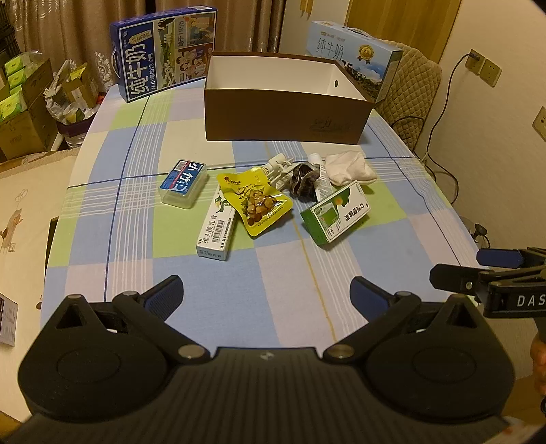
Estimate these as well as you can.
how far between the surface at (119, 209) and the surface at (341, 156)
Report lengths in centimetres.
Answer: 42.0 centimetres
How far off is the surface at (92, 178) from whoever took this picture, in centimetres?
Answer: 40.7 centimetres
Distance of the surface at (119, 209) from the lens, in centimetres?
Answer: 37.7 centimetres
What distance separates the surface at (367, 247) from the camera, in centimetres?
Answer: 38.6 centimetres
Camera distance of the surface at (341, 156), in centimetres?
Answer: 47.5 centimetres
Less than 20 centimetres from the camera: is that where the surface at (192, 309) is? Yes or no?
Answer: No
